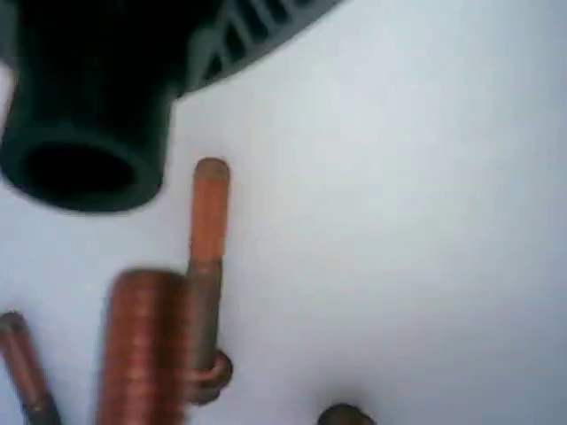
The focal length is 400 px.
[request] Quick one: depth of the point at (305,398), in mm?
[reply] It's 200 mm away.
